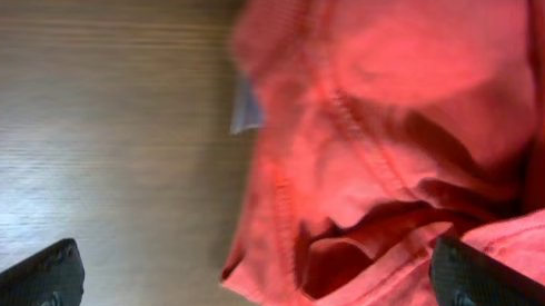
[INFO] the fabric at (427, 61) side-to-side offset relative to the gripper: Right 0.057 meters.
[INFO] Hand cam up/down from the gripper axis for the fabric at (427, 61): Up.
[INFO] axial distance tip to the fabric at (427, 61): 0.047 meters.
